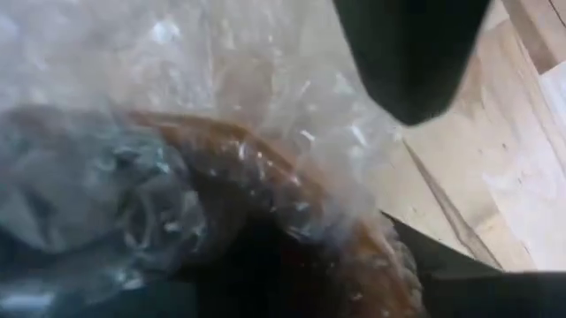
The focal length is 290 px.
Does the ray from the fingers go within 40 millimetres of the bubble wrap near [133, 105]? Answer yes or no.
No
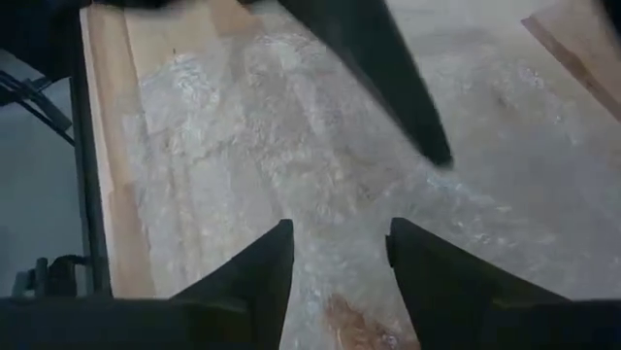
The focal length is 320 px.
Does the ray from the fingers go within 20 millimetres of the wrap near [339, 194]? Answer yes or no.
No
